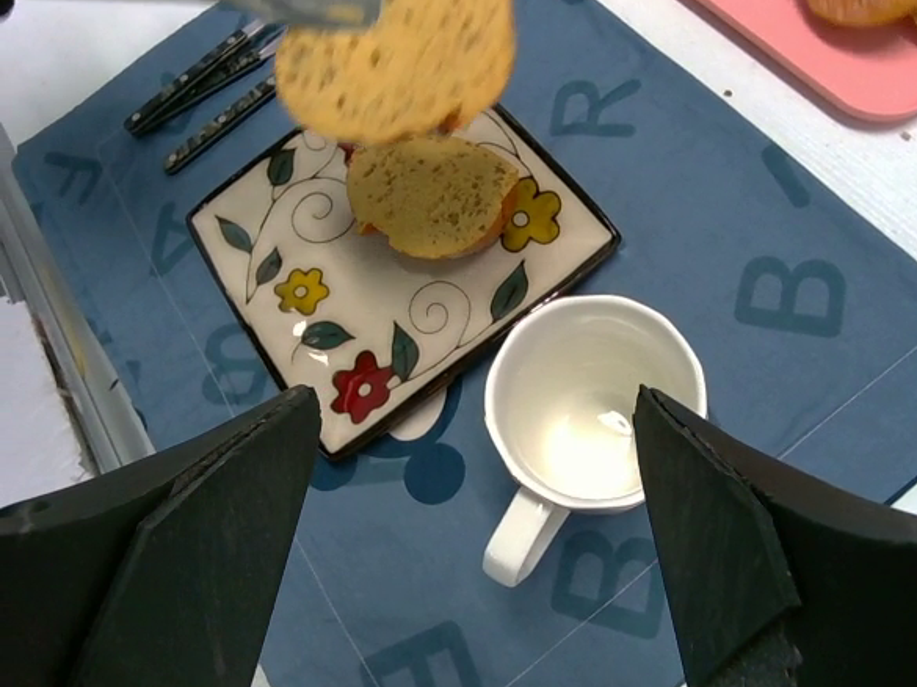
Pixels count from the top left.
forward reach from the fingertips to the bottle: not found
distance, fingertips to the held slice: 7.6 inches
